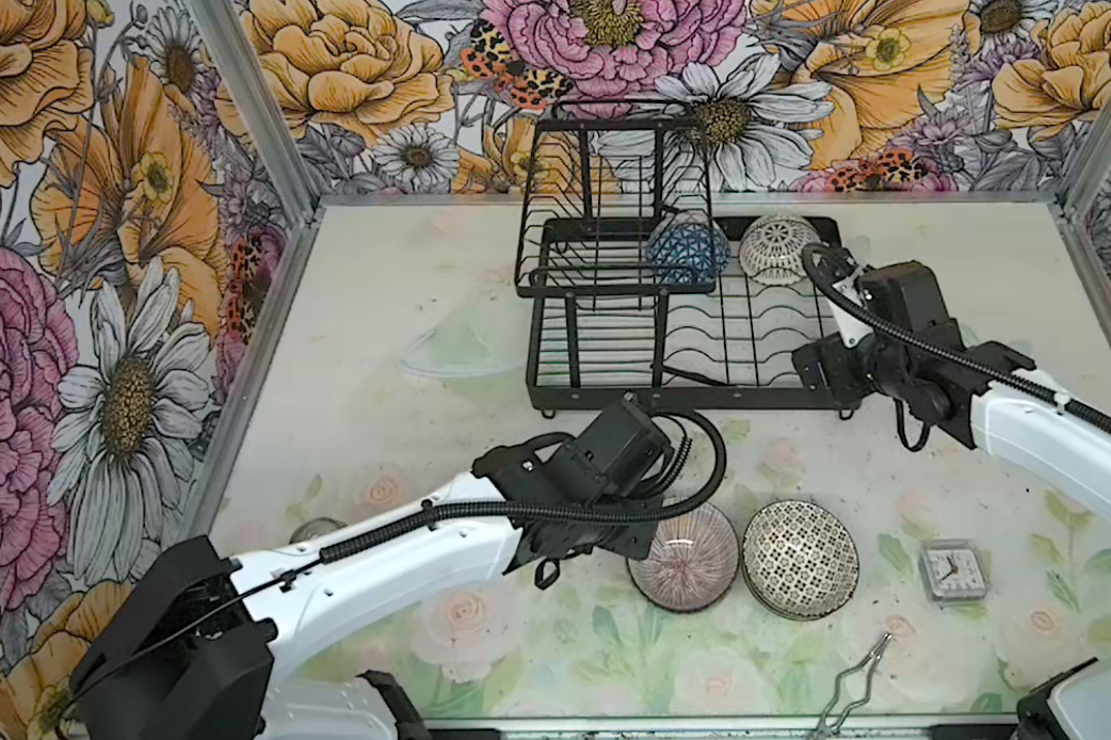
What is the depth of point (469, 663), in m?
0.819
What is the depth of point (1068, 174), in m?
1.260
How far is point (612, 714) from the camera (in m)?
0.792
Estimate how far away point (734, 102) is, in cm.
115.4
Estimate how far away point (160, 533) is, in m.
0.928
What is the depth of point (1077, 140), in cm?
120.7
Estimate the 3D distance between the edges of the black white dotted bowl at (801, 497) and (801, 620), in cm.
12.0
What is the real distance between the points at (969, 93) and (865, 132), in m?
0.151
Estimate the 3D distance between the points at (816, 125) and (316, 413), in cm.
78.1
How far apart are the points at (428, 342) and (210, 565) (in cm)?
63.6
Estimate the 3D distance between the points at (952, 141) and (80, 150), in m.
1.090
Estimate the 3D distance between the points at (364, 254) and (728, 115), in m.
0.565
